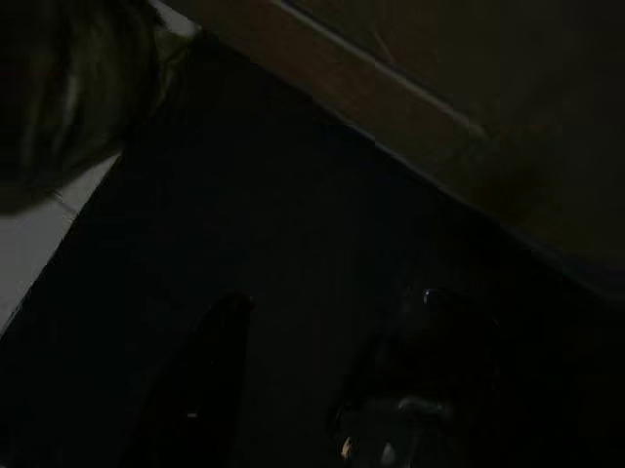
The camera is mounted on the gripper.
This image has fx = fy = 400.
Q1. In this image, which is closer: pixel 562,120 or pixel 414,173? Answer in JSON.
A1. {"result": "pixel 562,120"}

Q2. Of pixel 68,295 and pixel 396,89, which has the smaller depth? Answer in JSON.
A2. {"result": "pixel 396,89"}

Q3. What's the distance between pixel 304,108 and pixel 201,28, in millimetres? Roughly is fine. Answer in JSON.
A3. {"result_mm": 225}

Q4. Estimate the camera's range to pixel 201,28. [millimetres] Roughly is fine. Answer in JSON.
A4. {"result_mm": 685}

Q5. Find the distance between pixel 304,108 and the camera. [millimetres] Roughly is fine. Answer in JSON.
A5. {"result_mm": 677}

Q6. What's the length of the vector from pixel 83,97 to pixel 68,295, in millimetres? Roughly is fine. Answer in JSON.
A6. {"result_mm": 354}

